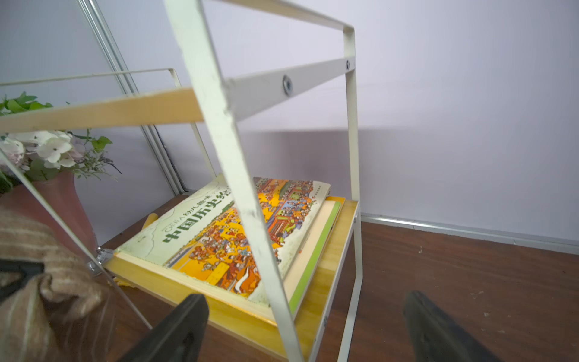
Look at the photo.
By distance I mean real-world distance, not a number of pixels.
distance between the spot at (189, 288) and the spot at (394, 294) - 32.8 cm
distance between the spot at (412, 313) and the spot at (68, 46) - 85.6 cm
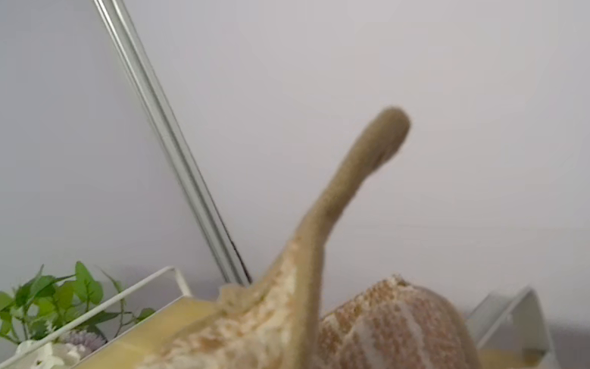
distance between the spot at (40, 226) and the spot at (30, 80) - 18.6 cm
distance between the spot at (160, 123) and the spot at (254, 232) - 21.4 cm
